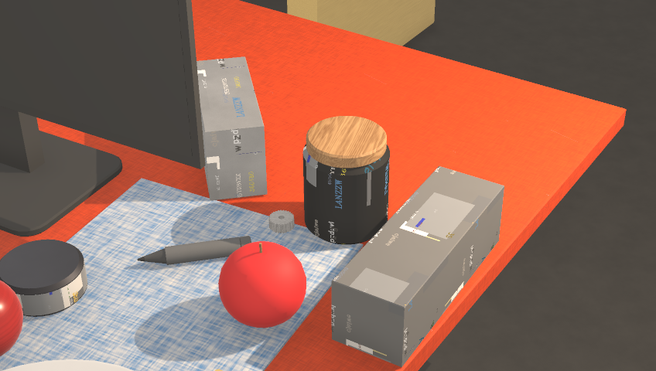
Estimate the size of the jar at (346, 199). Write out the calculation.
True size ≈ 13.3 cm
Endpoints: (346, 116), (346, 244)
Size in pixels = 244 − 116 = 128 px
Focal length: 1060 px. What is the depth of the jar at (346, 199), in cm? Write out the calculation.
Distance from the camera = focal length × true size ÷ size in pixels = 1060 × 13.3 ÷ 128 = 110.1 cm
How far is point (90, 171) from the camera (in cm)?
121.6
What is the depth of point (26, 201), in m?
1.166
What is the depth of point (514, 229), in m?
1.134
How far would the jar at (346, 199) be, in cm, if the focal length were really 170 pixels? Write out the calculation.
Distance from the camera = focal length × true size ÷ size in pixels = 170 × 13.3 ÷ 128 = 17.7 cm
